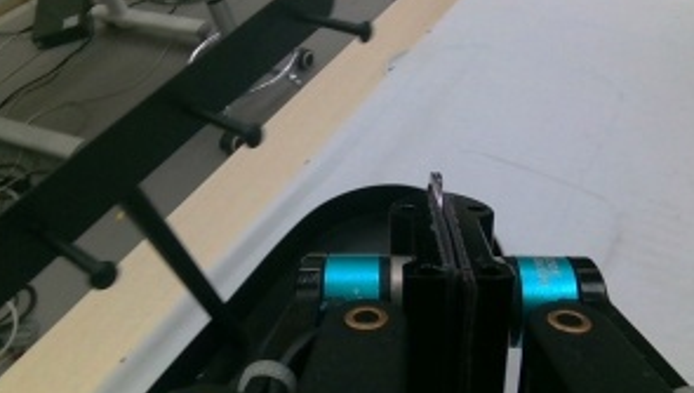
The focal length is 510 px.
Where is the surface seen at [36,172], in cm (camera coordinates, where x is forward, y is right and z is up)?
(150.7, -87.0, 6.5)

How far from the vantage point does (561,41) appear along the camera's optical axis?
48.0cm

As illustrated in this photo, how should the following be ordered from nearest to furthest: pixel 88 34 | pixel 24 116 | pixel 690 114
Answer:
pixel 690 114
pixel 24 116
pixel 88 34

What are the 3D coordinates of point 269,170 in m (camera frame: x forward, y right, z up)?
(0.449, -0.066, 0.022)

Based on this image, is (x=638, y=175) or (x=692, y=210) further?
(x=638, y=175)

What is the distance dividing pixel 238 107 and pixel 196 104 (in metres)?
1.37

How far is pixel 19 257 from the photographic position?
17.1 centimetres

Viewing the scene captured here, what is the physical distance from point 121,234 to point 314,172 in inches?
42.20

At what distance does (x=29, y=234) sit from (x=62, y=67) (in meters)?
1.96

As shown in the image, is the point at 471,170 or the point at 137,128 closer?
the point at 137,128

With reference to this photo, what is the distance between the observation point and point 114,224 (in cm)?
136.5

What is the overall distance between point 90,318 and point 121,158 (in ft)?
0.81

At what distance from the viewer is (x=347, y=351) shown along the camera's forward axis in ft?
0.21

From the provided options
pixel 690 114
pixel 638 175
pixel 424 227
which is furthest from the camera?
pixel 690 114

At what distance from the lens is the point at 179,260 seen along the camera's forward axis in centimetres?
24.8

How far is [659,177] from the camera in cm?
36.2

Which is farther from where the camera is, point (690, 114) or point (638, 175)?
point (690, 114)

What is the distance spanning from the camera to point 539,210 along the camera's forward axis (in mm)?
362

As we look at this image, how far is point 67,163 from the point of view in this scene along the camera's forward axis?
17.6 centimetres

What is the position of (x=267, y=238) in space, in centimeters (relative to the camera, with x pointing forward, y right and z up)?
(39.0, -5.9, -3.2)

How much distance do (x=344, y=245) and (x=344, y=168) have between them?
7.9 cm

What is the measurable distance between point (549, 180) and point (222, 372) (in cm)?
26.8

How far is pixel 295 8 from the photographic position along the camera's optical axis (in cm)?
22.6
